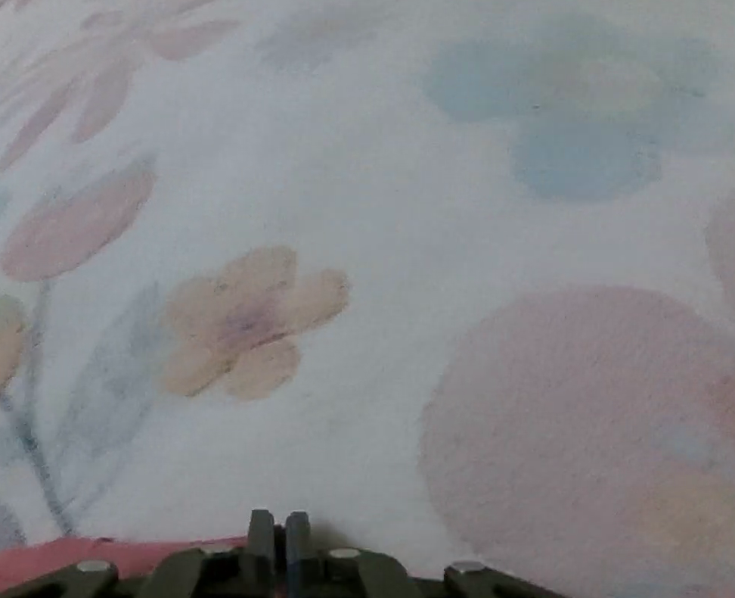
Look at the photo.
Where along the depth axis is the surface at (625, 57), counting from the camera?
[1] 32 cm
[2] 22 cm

2

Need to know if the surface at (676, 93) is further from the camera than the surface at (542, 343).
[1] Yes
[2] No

1

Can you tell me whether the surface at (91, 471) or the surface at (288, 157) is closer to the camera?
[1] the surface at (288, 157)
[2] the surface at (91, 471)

2

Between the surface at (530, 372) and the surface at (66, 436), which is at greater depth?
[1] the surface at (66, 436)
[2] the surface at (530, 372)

1

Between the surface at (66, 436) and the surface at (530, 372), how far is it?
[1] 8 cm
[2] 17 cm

2

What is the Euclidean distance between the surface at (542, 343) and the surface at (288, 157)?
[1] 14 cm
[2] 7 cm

1

